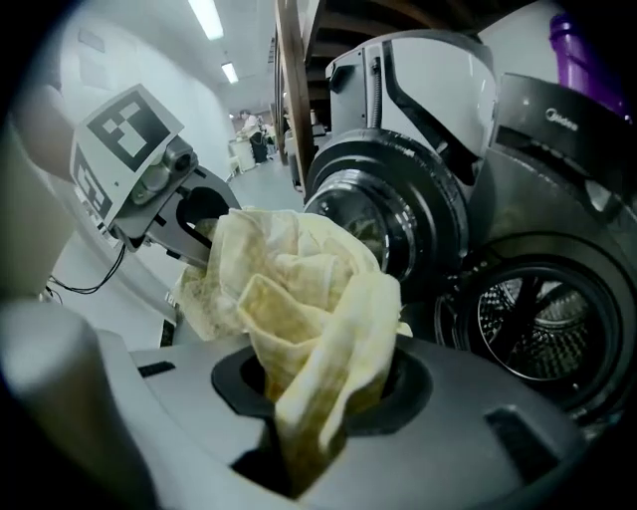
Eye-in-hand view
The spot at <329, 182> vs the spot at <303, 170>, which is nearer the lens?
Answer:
The spot at <329, 182>.
